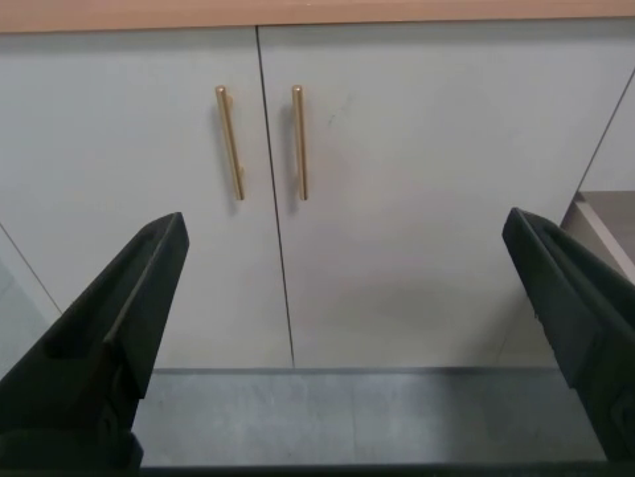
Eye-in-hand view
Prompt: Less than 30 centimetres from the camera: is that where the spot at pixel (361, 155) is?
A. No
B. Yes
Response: A

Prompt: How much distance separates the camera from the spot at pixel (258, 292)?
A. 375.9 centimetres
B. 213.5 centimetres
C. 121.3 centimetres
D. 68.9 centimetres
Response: D

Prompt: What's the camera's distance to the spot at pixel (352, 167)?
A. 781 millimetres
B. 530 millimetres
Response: B

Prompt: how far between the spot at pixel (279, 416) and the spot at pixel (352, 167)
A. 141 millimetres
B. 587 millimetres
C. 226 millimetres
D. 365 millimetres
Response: B

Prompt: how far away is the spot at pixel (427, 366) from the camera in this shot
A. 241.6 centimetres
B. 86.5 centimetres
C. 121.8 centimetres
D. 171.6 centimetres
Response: B

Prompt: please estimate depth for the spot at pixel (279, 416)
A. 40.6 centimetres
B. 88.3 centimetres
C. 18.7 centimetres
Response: B

